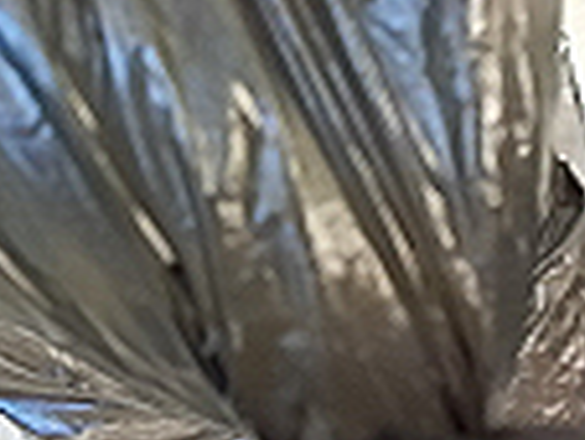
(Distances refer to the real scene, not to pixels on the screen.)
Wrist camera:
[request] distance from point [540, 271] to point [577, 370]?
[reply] 3.2 cm
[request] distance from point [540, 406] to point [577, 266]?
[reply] 4.0 cm
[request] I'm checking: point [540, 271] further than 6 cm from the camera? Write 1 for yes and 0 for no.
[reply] 1
